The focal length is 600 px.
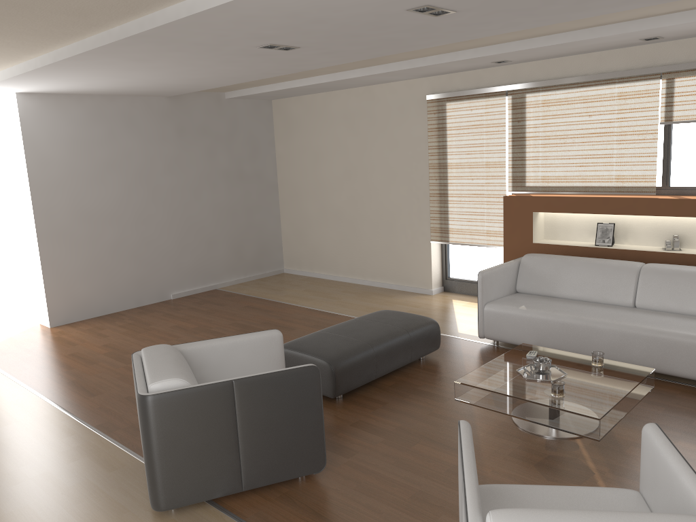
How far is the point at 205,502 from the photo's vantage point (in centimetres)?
312

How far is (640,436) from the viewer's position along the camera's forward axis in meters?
3.57

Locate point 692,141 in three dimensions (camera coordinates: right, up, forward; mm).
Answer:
(3021, 1047, 5289)

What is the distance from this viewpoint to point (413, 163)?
23.2 ft

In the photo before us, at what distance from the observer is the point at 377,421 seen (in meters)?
3.94

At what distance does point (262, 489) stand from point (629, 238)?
4232 mm

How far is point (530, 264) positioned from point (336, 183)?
3.24 meters

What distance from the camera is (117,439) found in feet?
12.7

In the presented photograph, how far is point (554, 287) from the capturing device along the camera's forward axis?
5352mm

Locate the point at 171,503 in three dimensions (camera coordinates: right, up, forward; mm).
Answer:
(-869, -1197, 2970)

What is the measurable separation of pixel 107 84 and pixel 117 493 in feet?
13.7

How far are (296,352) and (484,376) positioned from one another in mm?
1367

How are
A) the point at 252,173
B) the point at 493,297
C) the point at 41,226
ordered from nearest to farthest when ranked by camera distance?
the point at 493,297
the point at 41,226
the point at 252,173

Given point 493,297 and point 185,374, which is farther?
point 493,297

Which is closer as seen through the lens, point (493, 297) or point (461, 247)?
point (493, 297)

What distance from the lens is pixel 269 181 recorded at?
869 centimetres

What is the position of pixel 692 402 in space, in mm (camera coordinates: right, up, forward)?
(2270, -933, 3966)

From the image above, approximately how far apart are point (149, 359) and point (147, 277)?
4429 mm

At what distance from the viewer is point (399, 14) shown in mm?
3508

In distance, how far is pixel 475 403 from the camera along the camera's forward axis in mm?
3684

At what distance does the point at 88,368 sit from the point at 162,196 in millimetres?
2831

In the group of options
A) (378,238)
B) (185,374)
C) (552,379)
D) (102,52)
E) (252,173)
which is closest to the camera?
(185,374)

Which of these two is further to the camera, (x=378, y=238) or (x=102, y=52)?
(x=378, y=238)
